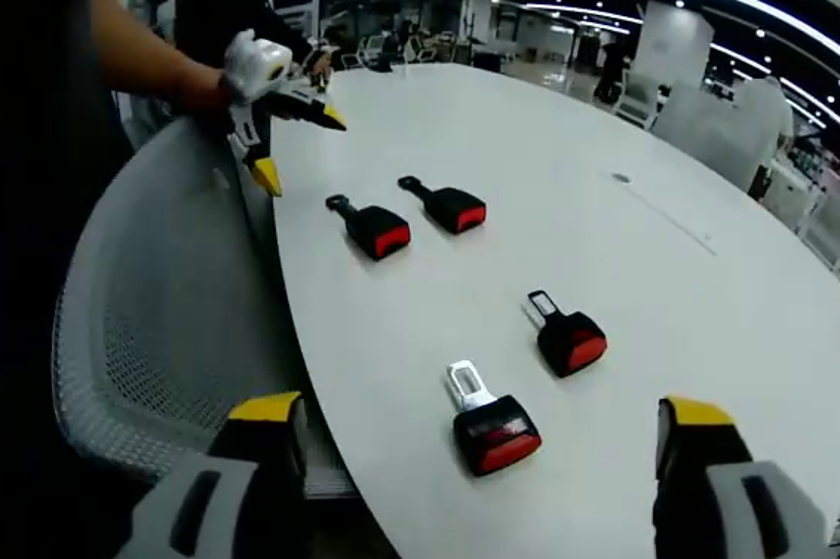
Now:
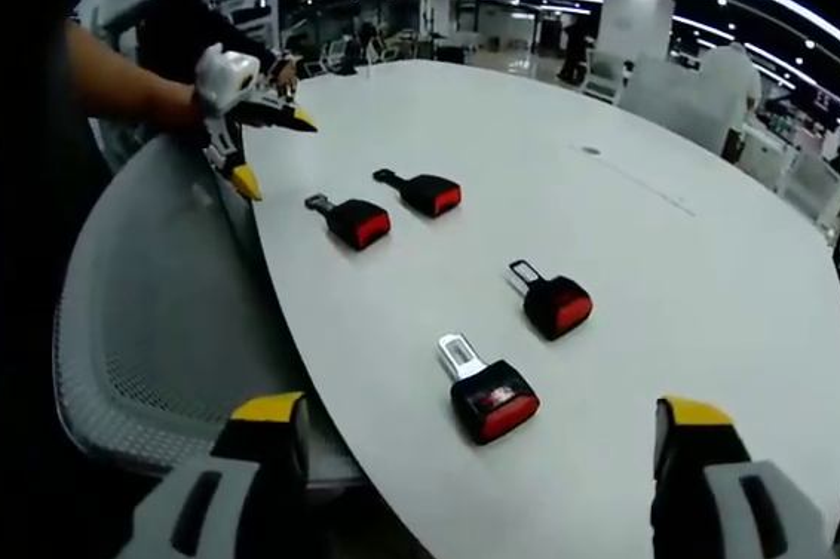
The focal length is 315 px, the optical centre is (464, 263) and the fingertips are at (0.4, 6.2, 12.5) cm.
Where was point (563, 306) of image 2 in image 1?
[577, 345]
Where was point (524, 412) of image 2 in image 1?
[525, 450]
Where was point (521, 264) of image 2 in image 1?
[540, 295]
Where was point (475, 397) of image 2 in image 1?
[478, 430]
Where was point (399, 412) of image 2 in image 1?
[400, 436]
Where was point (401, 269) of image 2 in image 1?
[418, 284]
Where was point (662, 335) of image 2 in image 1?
[673, 378]
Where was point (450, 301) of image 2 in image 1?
[464, 324]
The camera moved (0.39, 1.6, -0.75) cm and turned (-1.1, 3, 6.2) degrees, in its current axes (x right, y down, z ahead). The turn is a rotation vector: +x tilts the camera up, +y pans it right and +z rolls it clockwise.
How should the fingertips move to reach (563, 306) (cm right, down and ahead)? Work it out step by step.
Same point in image 1: (577, 345)
Lens distortion: too large to triangulate
Depth ≈ 24.9 cm
Right of the camera ≈ 8.2 cm
Down from the camera ≈ 3.5 cm
From the fingertips = (right, down, depth) − fingertips = (8.2, 3.5, 24.9) − (0.4, 6.2, 12.5) = (7.8, -2.7, 12.4) cm
Is that point where the fingertips would close? no
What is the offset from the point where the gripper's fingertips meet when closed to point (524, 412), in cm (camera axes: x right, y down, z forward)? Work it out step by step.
Same point in image 1: (525, 450)
Lens distortion: too large to triangulate
Depth ≈ 19.4 cm
Right of the camera ≈ 4.1 cm
Down from the camera ≈ 10.2 cm
From the fingertips = (right, down, depth) − fingertips = (4.1, 10.2, 19.4) − (0.4, 6.2, 12.5) = (3.7, 4.0, 6.9) cm
Is that point where the fingertips would close? no
